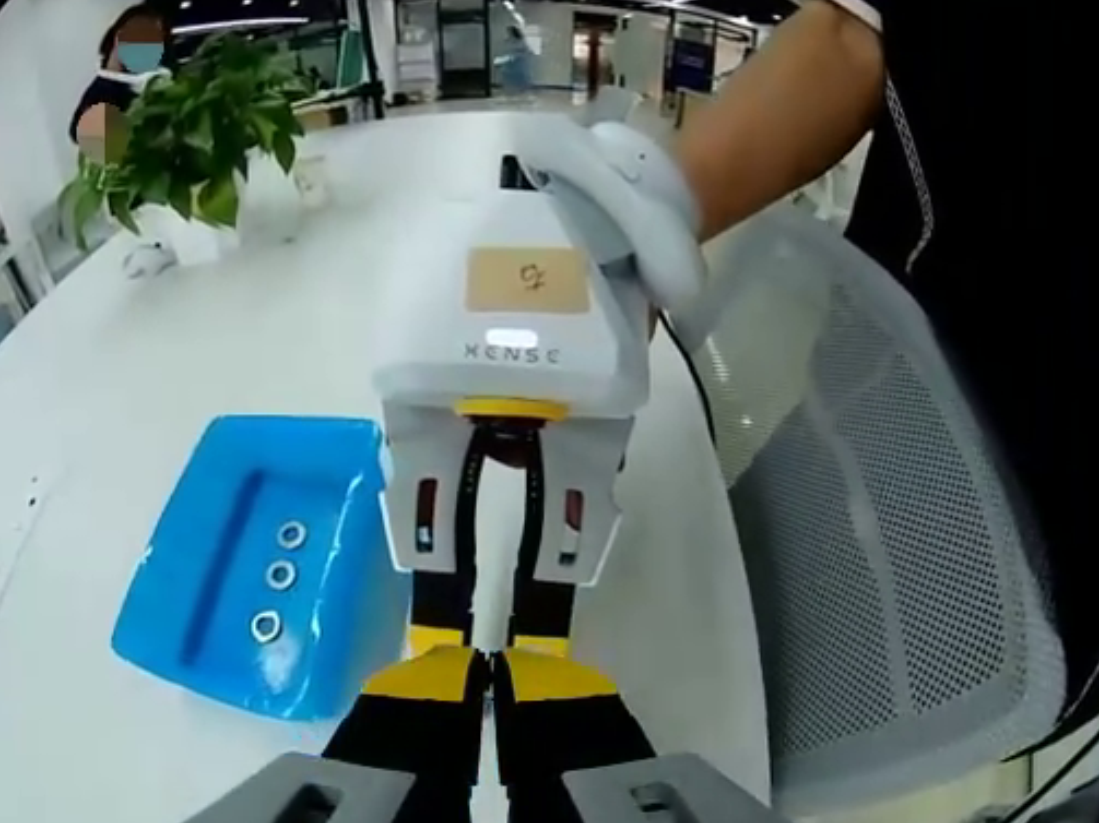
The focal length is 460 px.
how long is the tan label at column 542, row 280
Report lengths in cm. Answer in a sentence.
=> It comes to about 2.5 cm.
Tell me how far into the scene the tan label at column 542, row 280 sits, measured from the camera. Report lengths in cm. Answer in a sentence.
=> It's roughly 9.1 cm from the lens.
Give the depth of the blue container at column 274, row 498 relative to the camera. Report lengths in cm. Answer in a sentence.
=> It's roughly 28.1 cm from the lens.
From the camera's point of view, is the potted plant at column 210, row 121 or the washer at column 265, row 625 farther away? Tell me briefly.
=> Looks like the potted plant.
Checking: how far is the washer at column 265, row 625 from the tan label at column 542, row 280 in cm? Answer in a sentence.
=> I'd say 23.3 cm.
